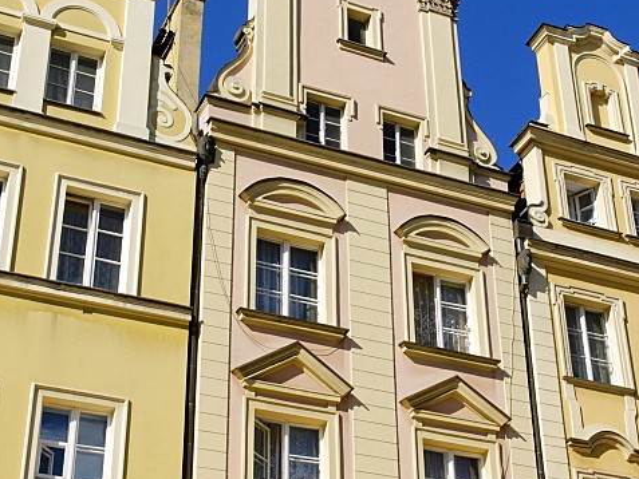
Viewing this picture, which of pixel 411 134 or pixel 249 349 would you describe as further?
pixel 411 134

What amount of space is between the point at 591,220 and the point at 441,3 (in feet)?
19.9

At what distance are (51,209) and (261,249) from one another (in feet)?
13.2

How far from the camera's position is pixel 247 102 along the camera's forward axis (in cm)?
2700

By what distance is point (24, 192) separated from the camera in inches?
935

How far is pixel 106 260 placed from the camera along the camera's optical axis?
23956mm

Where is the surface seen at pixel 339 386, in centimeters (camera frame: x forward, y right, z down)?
(2397, 36, 261)

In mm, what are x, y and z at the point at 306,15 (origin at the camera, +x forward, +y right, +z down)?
(28970, -281, -4817)

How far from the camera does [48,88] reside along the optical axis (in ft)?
83.7

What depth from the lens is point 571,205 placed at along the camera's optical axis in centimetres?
2999

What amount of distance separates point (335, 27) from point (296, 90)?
2268mm

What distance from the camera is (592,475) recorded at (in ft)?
83.5

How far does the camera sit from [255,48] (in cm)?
2785

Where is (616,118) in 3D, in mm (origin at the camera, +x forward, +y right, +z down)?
(31909, 7130, -2911)

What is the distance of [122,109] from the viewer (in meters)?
25.7

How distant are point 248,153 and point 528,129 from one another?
712 centimetres

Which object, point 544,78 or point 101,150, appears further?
point 544,78

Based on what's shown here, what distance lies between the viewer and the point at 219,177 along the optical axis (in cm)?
2567

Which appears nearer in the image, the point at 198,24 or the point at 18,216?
the point at 18,216

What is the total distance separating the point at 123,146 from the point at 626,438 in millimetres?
11218

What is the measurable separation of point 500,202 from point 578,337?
3.26 metres
